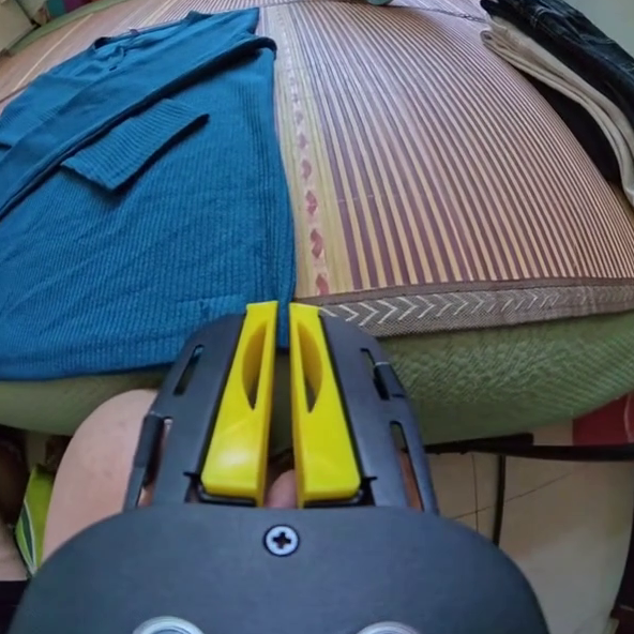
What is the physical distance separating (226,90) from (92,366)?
535mm

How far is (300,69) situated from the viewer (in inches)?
19.18

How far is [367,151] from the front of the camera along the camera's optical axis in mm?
400

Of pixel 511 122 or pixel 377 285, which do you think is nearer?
pixel 377 285

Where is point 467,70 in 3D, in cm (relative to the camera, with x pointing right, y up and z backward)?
(37.2, 56.5, -51.3)

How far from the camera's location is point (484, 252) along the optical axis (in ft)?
1.145

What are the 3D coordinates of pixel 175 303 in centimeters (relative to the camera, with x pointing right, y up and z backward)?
(-16.6, 1.5, -32.6)

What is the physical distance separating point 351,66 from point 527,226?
45.9 cm

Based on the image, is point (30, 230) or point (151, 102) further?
point (151, 102)

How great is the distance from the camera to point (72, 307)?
1.066ft

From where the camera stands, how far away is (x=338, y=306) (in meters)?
0.328

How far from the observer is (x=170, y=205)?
1.222 ft

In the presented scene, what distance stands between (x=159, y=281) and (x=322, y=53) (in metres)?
0.610

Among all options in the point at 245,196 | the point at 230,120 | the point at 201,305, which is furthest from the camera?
the point at 230,120

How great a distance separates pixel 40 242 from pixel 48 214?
0.195 ft

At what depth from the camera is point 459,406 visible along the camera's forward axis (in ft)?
1.147

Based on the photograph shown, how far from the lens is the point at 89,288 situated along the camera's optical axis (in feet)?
1.099

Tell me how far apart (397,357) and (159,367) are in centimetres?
27.3

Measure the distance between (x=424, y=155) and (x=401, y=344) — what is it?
289mm

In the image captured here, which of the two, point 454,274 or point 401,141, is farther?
point 401,141

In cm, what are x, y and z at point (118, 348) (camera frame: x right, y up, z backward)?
(-23.5, -3.9, -30.6)

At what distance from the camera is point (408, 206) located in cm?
36.7

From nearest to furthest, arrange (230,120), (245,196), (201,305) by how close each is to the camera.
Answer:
(201,305) → (245,196) → (230,120)
